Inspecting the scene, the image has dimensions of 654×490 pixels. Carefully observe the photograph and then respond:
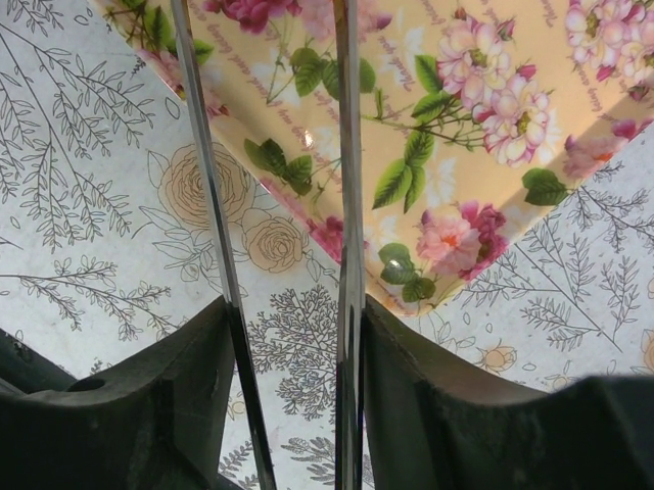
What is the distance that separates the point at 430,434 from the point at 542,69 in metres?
0.195

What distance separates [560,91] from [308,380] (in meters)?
0.186

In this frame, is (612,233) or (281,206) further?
(612,233)

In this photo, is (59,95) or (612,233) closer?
(59,95)

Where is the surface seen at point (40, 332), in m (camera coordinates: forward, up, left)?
(0.195, -0.041, 0.133)

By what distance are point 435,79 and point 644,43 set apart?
0.103 metres

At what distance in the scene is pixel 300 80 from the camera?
0.186 m

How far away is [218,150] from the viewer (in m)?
0.190

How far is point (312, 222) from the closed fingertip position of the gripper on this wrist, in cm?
5.4

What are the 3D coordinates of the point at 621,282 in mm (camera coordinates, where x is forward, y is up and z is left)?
(256, -21, -164)

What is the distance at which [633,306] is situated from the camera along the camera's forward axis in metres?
0.263

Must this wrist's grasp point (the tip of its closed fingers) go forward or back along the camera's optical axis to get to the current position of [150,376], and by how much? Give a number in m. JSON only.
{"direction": "back", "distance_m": 0.071}

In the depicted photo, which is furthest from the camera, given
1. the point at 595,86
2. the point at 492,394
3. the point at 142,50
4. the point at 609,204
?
the point at 609,204

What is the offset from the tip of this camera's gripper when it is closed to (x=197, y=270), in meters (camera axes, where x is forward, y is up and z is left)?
(0.054, 0.008, 0.050)

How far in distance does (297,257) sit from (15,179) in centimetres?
12.6

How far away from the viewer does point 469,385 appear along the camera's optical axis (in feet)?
0.242

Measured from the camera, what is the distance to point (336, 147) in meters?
0.197

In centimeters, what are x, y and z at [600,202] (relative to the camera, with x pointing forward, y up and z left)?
(23.8, 2.2, -14.2)

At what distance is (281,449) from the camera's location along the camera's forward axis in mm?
240

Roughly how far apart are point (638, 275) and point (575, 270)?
41 mm

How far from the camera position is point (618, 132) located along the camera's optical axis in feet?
0.702

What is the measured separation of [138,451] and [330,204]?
6.10 inches

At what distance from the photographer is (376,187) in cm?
20.6

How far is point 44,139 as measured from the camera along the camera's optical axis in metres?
0.174

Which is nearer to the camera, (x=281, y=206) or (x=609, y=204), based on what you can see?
(x=281, y=206)

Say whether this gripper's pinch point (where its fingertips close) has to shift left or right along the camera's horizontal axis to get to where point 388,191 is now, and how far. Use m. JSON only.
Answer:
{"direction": "right", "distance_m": 0.039}

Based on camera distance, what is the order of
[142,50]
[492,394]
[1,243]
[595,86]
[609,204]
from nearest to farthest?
[492,394]
[142,50]
[1,243]
[595,86]
[609,204]
